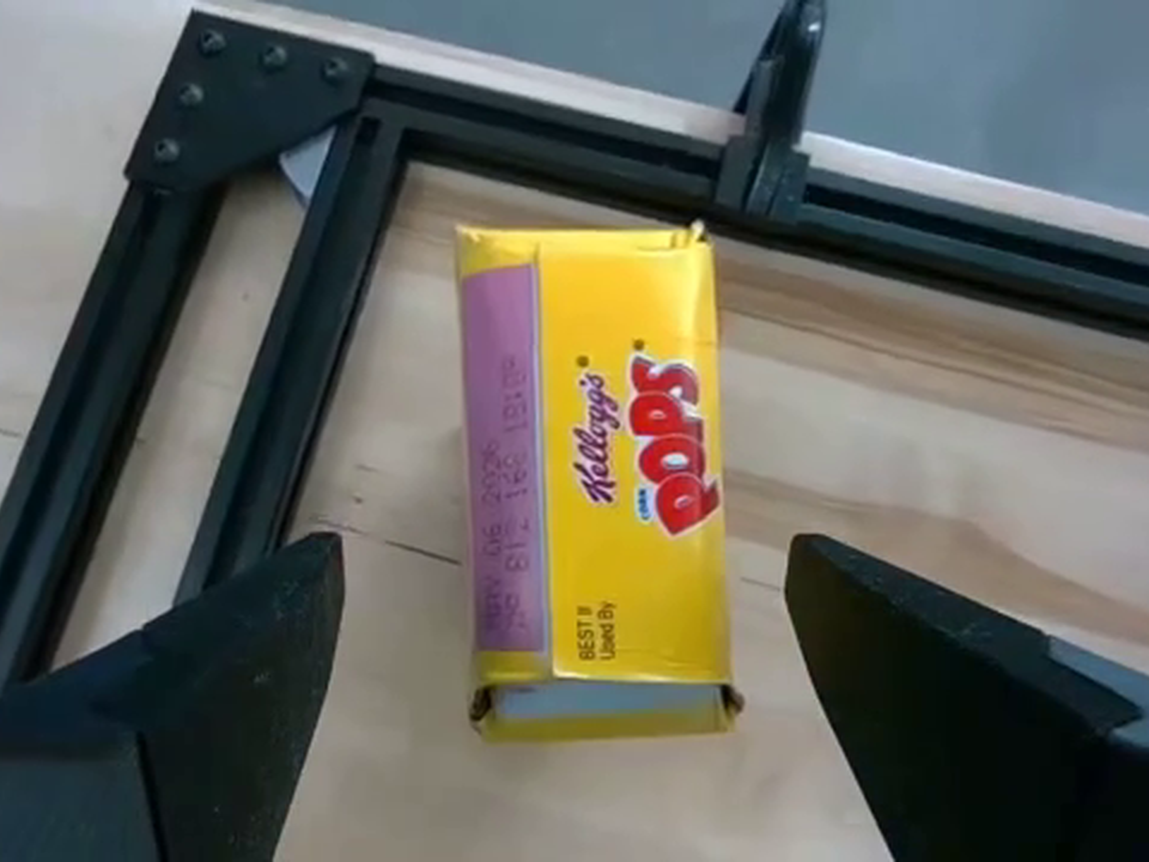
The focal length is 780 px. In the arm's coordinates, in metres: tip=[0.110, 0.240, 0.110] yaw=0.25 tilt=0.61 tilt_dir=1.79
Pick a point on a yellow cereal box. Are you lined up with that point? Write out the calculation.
Yellow cereal box: pixel (599, 480)
Spot straight below the gripper: (577, 573)
Gap right in the image: about 0.003 m
Gap up in the image: about 0.012 m
Image right, in the arm's axes = (cos(yaw), sin(yaw)) = (cos(0.25), sin(0.25)) = (0.969, 0.247)
Image up, in the arm's axes = (-sin(yaw), cos(yaw)) = (-0.247, 0.969)
Move = gap right * image right + gap up * image up = 0.003 * (0.969, 0.247) + 0.012 * (-0.247, 0.969) = (0.000, 0.012) m
New position = tip + move = (0.110, 0.240) + (0.000, 0.012) = (0.110, 0.252) m
Length of the move = sqrt(0.000^2 + 0.012^2) = 0.012 m
Lined up (within 0.02 m)? 0.012 < 0.02, so yes
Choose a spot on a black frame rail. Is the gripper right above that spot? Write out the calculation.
Black frame rail: pixel (309, 360)
Spot straight below the gripper: (577, 573)
Gap right in the image: about -0.066 m
Gap up in the image: about 0.072 m
Image right, in the arm's axes = (cos(yaw), sin(yaw)) = (cos(0.25), sin(0.25)) = (0.969, 0.247)
Image up, in the arm's axes = (-sin(yaw), cos(yaw)) = (-0.247, 0.969)
Move = gap right * image right + gap up * image up = -0.066 * (0.969, 0.247) + 0.072 * (-0.247, 0.969) = (-0.082, 0.053) m
New position = tip + move = (0.110, 0.240) + (-0.082, 0.053) = (0.028, 0.293) m
Length of the move = sqrt((-0.082)^2 + 0.053^2) = 0.098 m
Lined up (within 0.02 m)? 0.098 >= 0.02, so no
